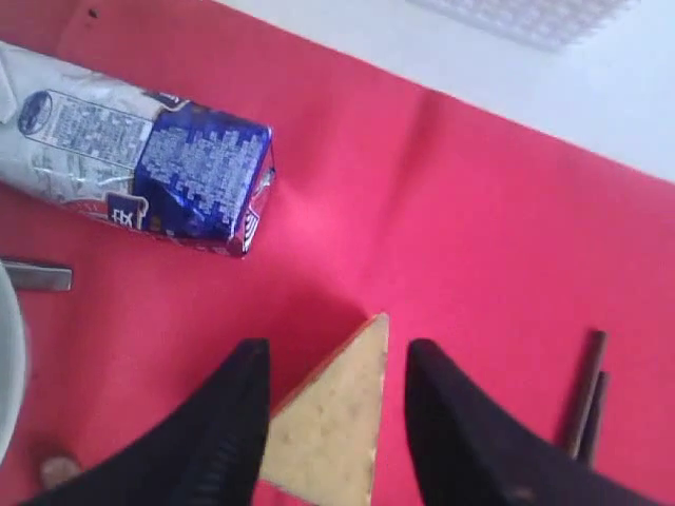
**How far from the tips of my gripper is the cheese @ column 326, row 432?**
63mm

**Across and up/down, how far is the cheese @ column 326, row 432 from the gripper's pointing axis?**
4mm to the left, 50mm down

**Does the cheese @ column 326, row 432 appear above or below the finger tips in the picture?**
below

